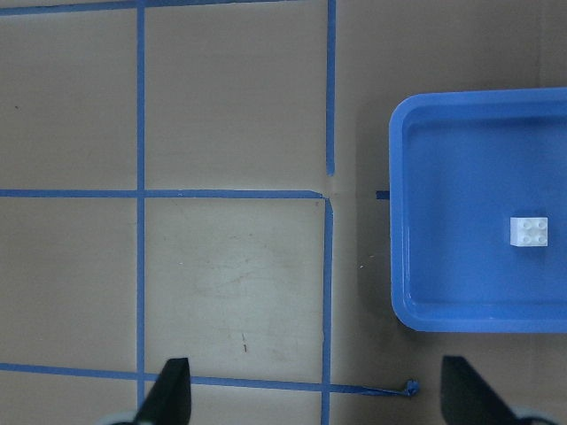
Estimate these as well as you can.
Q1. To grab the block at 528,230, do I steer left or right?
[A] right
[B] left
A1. A

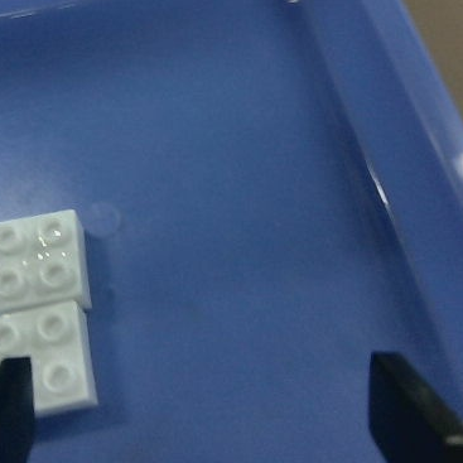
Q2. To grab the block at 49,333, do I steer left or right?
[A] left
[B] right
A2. A

